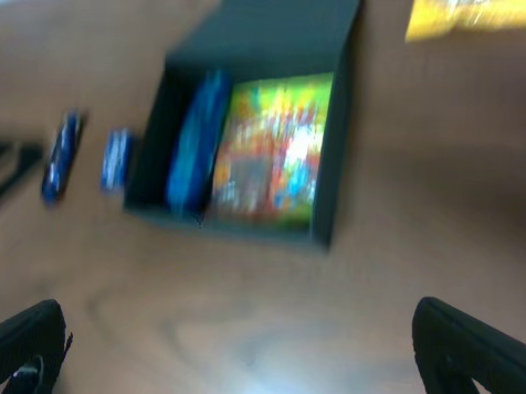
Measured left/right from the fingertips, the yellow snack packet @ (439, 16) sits 21.0 centimeters to the right.
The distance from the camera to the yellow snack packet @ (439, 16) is 36.5 centimeters.
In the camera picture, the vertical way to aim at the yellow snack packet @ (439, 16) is up.
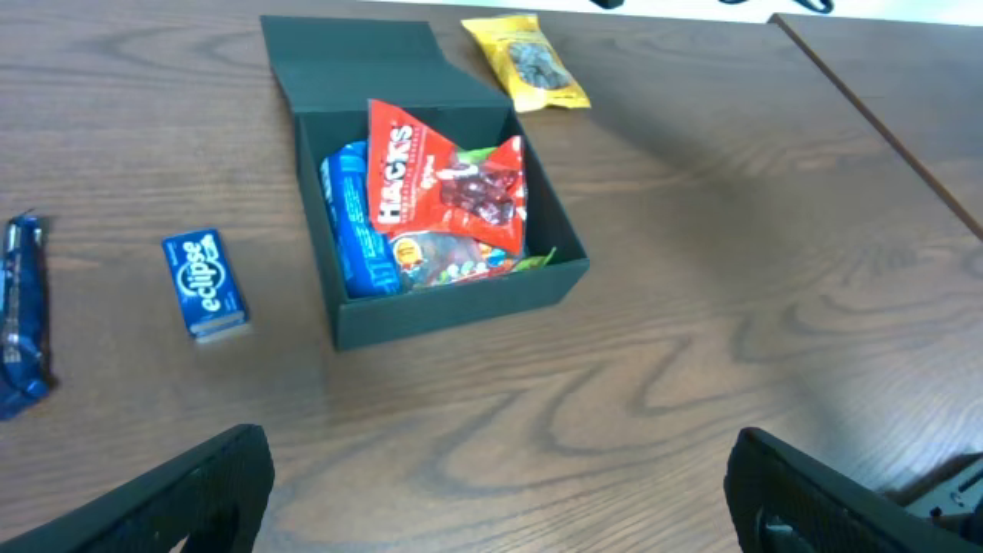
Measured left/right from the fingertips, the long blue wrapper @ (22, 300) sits 31.0 centimeters to the left.
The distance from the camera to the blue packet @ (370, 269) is 38.2 centimeters.
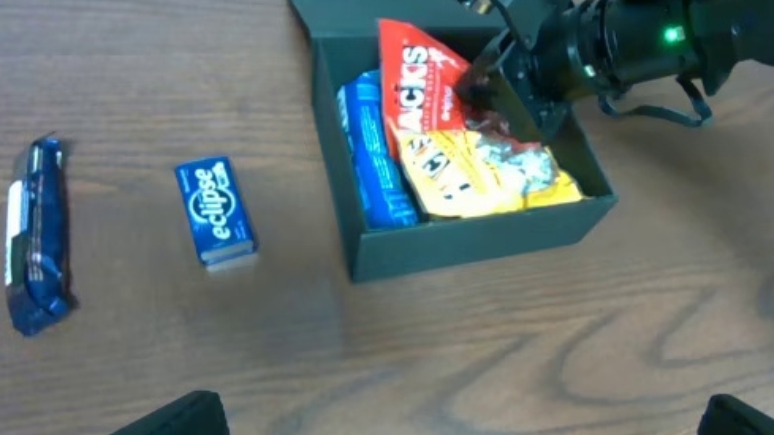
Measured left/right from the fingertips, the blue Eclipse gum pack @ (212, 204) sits 17.8 centimeters to the left.
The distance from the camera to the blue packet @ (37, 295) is 31.6 centimeters.
